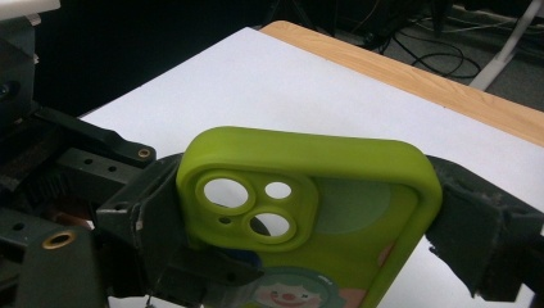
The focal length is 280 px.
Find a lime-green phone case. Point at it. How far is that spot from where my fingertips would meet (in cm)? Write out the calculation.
Where the fingertips would meet: pixel (293, 169), depth ≈ 11.2 cm
Lime-green phone case: pixel (322, 202), depth ≈ 8.2 cm
Ahead = object depth - fingertip depth = 8.2 - 11.2 = -3.0 cm
Right of the fingertips ≈ 0.6 cm
Down from the fingertips ≈ 0.8 cm
Distance = sqrt(ahead^2 + right^2 + down^2) = sqrt((-3.0)^2 + 0.6^2 + 0.8^2) = 3.2 cm
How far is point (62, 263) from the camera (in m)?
0.054
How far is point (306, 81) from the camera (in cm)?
44.1
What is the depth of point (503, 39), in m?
1.548
